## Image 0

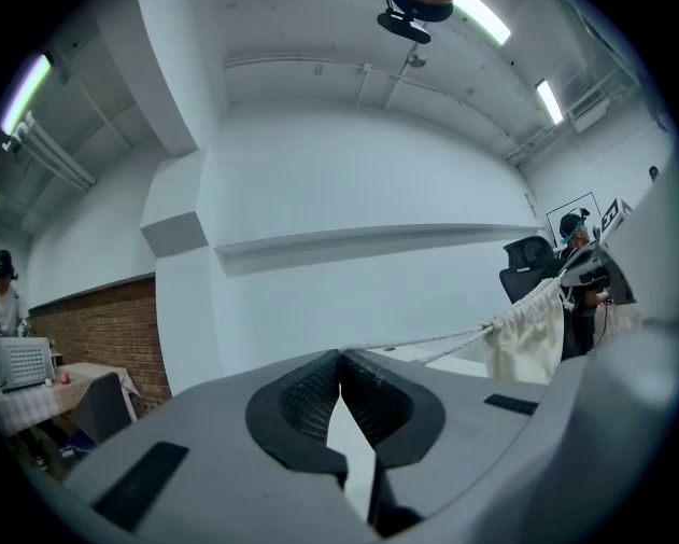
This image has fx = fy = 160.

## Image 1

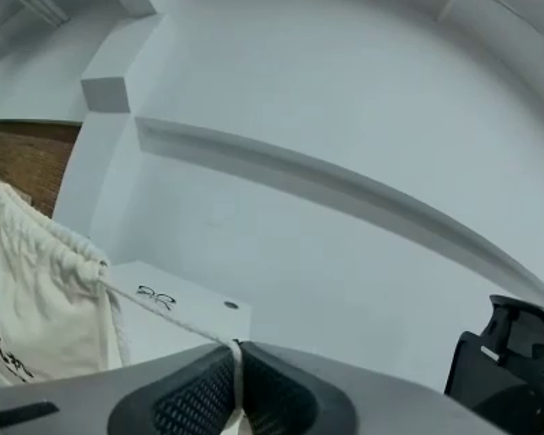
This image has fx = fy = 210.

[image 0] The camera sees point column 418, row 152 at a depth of 134.6 cm.
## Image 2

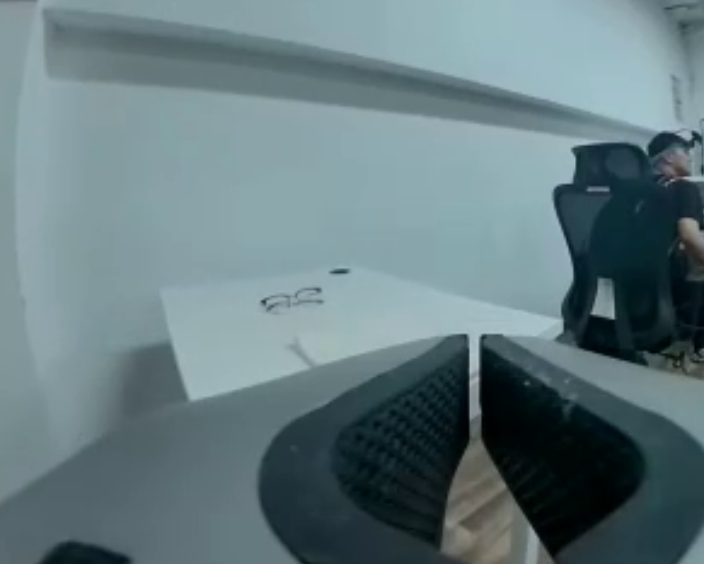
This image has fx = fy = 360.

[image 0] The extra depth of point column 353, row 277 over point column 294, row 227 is 17.1 cm.
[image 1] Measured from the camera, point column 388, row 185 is 93.1 cm away.
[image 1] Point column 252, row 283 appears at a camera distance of 102.6 cm.
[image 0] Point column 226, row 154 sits 92.1 cm from the camera.
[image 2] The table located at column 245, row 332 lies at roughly 74.9 cm from the camera.
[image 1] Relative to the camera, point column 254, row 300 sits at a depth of 101.6 cm.
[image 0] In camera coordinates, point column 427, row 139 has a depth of 147.0 cm.
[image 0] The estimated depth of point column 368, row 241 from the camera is 117.2 cm.
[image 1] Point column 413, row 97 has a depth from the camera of 98.3 cm.
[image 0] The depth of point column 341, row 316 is 102.5 cm.
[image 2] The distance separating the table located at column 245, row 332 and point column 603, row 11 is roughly 304.8 cm.
